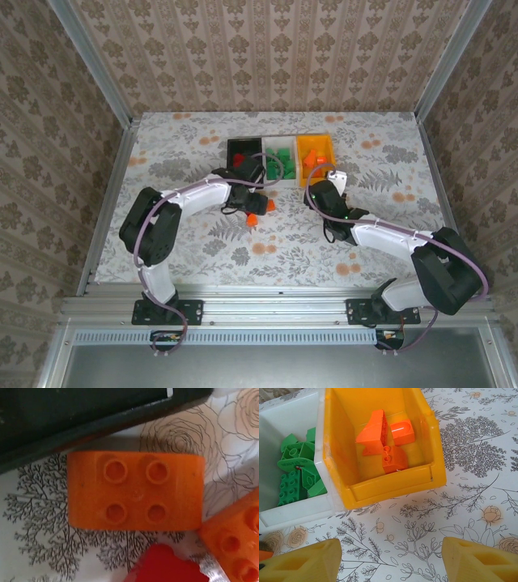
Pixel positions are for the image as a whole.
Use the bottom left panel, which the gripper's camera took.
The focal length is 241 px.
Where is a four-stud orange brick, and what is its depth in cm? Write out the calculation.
Position in the image: (135, 490)
Edge pixels: (68, 490), (203, 491)
Apparent size = √((203 − 68)² + (491 − 490)²) = 135 px
True size ≈ 5.8 cm
Depth = focal length × true size ÷ apparent size = 241 × 5.8 ÷ 135 = 10.4 cm
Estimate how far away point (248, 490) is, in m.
0.118
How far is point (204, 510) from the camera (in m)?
0.119
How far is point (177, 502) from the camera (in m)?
0.097
